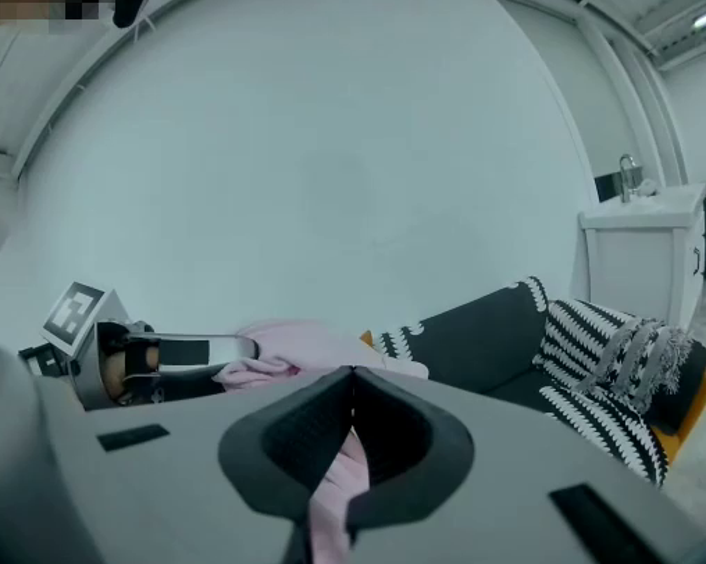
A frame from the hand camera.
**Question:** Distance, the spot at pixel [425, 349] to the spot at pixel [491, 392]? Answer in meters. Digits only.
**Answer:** 0.282

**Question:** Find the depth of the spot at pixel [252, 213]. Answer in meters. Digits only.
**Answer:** 0.602

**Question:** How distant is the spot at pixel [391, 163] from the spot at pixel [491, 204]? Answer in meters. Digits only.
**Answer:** 0.365

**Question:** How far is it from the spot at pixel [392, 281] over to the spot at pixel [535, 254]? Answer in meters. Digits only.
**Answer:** 0.558

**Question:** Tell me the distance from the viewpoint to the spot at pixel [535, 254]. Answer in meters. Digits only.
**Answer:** 0.620

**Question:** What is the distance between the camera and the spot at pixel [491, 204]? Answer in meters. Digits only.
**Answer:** 0.595

